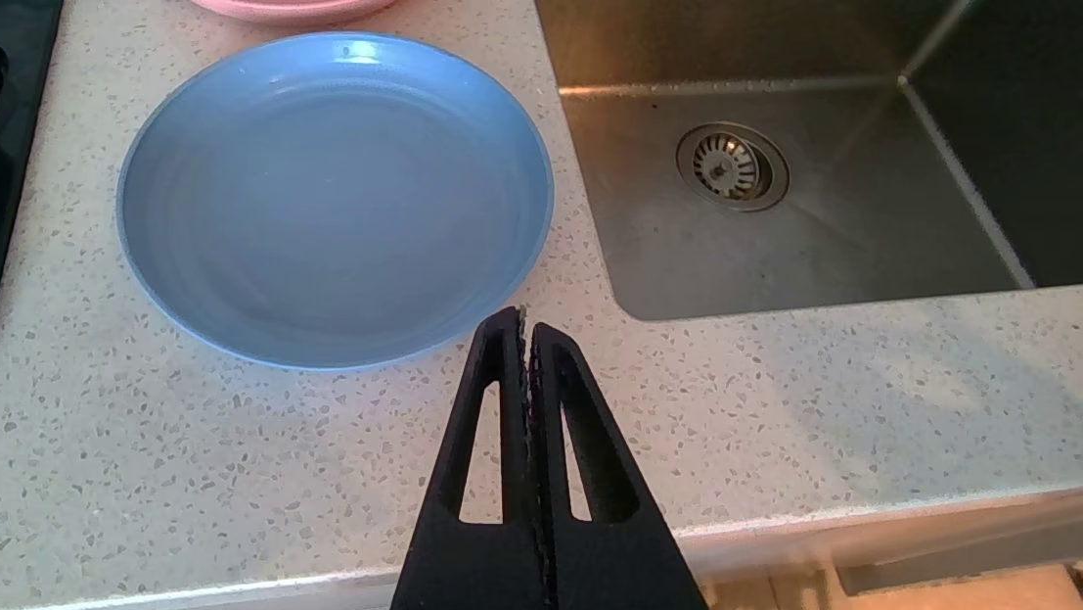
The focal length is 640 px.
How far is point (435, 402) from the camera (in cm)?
26.6
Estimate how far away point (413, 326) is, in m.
0.272
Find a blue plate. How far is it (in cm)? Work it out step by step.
Location: (337, 182)
Edge pixels: (117, 200), (552, 200)
Size in the image = 552 - 117 = 435 px
True size ≈ 19.2 cm
Depth = focal length · true size / size in the image = 640 · 19.2 / 435 = 28.2 cm
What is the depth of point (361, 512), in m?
0.245
